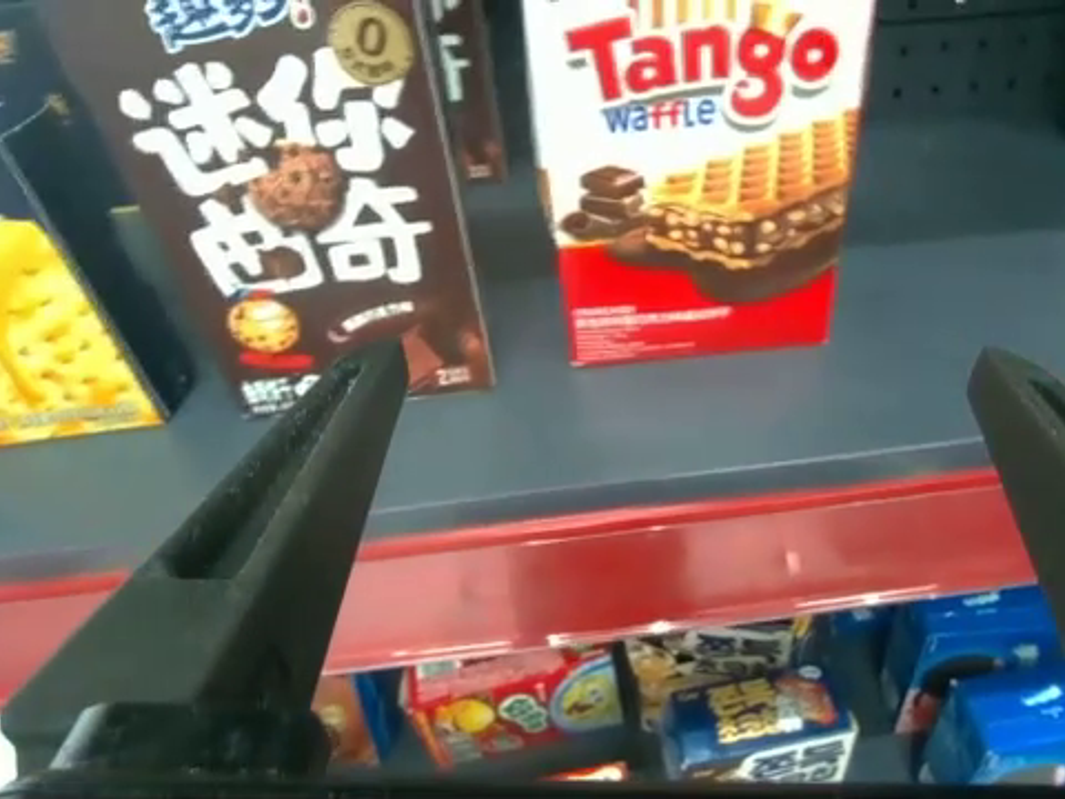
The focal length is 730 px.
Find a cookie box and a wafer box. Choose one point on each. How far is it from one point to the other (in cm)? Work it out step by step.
Cookie box: at (287, 189), depth ≈ 20.8 cm
Wafer box: at (697, 167), depth ≈ 22.9 cm
Difference in the image plane ≈ 12.0 cm
Depth difference = 22.9 - 20.8 = 2.1 cm
Straight-line distance = √(difference in the image plane² + depth difference²) = √(12.0² + 2.1²) = 12.2 cm
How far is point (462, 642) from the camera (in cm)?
22.3
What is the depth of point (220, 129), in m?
0.195
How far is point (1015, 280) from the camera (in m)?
0.310
